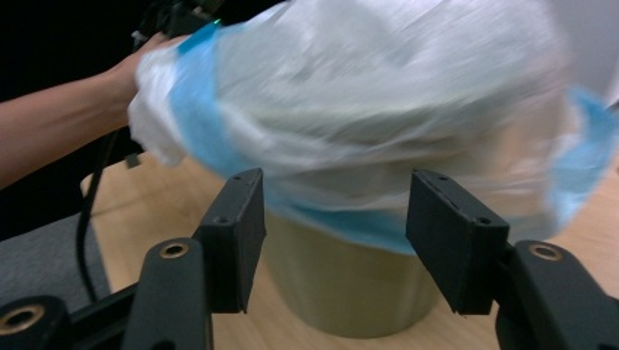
<question>In this picture, how far from the camera is the surface at (x=86, y=156)?
A. 1126 mm B. 729 mm</question>
<answer>A</answer>
<question>Looking at this photo, is the surface at (x=308, y=242) or the surface at (x=600, y=63) farther from where the picture was taken?
A. the surface at (x=308, y=242) B. the surface at (x=600, y=63)</question>
<answer>B</answer>
<question>Identify whichever of the surface at (x=66, y=254) and the surface at (x=107, y=22) lies farther from the camera.
A. the surface at (x=107, y=22) B. the surface at (x=66, y=254)</question>
<answer>B</answer>
<question>I'd like the distance from the camera to the surface at (x=285, y=245).
A. 438 mm B. 209 mm C. 100 mm D. 48 mm</question>
<answer>B</answer>
<question>Camera distance of the surface at (x=377, y=282)?
A. 397 mm B. 790 mm C. 200 mm</question>
<answer>C</answer>
<question>Tell me the distance between the surface at (x=66, y=254) and the surface at (x=600, y=63).
A. 1335 mm B. 2408 mm</question>
<answer>B</answer>
